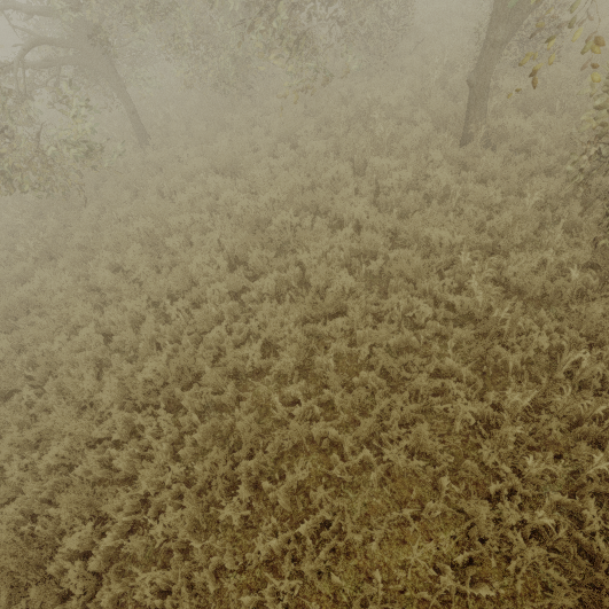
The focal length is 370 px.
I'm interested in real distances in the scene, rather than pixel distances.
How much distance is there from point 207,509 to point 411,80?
1169cm

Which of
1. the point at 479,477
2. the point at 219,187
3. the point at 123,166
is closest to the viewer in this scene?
the point at 479,477

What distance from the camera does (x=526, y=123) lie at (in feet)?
26.3

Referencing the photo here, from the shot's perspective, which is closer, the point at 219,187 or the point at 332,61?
the point at 219,187

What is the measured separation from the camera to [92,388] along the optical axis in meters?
6.53

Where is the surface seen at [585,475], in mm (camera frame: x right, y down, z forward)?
(3266, 2002, 4258)

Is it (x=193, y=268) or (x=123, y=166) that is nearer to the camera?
(x=193, y=268)

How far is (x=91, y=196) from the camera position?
11.4 m

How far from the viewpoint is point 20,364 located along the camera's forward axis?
7327mm

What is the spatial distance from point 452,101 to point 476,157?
134 inches

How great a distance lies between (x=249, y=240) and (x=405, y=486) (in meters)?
5.37

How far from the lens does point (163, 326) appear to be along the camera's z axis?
23.2 ft

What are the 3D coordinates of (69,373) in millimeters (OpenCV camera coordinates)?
(-4767, 1407, 7210)

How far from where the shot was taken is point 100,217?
35.7 ft

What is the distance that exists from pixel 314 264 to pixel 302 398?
309 centimetres

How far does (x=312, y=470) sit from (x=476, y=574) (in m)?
2.26

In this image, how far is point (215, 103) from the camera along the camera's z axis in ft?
42.2

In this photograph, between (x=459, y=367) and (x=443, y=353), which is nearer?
(x=459, y=367)

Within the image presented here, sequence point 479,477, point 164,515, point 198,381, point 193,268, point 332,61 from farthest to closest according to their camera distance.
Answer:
1. point 332,61
2. point 193,268
3. point 198,381
4. point 164,515
5. point 479,477

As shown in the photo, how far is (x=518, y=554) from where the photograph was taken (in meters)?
3.98

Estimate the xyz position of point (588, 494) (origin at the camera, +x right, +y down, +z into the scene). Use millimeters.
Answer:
(3198, 2155, 4105)

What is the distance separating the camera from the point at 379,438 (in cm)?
527

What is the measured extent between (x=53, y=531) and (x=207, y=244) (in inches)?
233
